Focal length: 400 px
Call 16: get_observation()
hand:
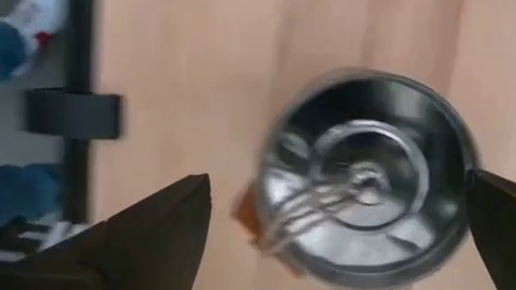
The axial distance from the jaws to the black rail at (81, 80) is 126 mm.
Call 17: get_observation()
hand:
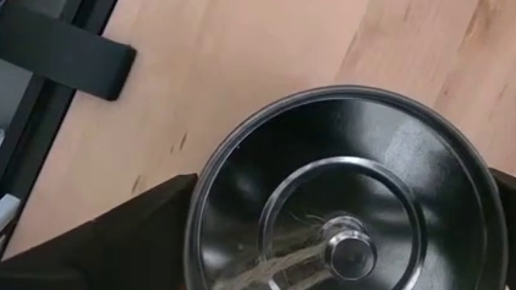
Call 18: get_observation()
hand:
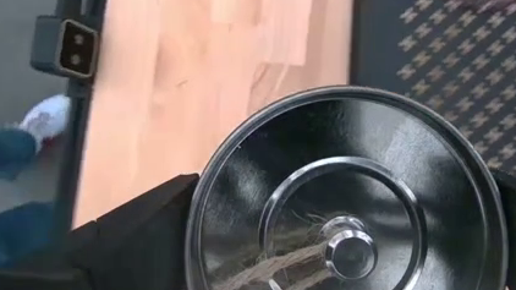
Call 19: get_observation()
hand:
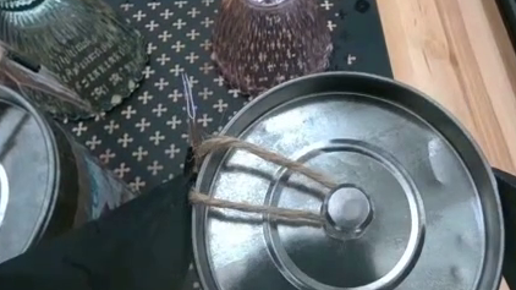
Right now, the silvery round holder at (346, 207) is 7 mm from the gripper tips.
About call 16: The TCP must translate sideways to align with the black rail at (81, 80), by 139 mm left.
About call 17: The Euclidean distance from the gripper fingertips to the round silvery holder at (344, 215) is 14 mm.
